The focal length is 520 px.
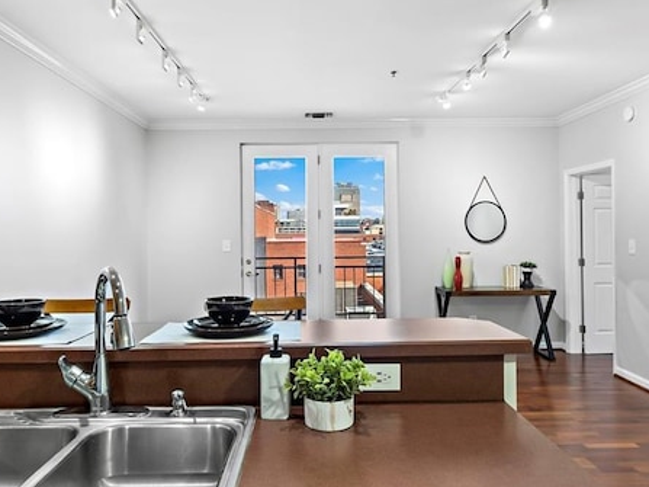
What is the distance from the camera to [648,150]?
166 inches

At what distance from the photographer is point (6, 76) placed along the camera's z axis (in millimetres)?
2846

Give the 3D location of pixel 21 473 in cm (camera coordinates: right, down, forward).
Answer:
(-69, 52, 118)

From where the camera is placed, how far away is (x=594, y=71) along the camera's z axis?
3999 mm

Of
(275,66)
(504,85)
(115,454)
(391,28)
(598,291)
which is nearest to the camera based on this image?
(115,454)

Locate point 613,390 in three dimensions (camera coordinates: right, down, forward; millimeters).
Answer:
(2323, 1178, 4343)

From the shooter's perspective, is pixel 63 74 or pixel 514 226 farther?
pixel 514 226

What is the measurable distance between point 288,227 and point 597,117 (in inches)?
125

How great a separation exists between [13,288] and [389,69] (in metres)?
2.86

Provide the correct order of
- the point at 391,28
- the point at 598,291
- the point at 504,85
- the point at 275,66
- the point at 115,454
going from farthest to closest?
the point at 598,291
the point at 504,85
the point at 275,66
the point at 391,28
the point at 115,454

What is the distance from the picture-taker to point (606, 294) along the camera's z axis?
18.2 ft

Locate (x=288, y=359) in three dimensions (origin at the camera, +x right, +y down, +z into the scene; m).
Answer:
(-0.09, 0.27, 1.24)

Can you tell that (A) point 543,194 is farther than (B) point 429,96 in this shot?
Yes

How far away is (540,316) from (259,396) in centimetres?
482

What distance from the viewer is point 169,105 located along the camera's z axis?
15.6ft

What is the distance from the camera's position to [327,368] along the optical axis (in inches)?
46.1

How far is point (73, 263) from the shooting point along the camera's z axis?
3670 mm

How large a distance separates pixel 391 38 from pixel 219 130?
280cm

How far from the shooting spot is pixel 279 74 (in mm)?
3858

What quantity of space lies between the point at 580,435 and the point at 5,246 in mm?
3624

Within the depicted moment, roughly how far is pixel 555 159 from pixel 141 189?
4426 millimetres

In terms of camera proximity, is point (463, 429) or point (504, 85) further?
point (504, 85)

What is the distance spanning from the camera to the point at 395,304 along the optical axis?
563 centimetres
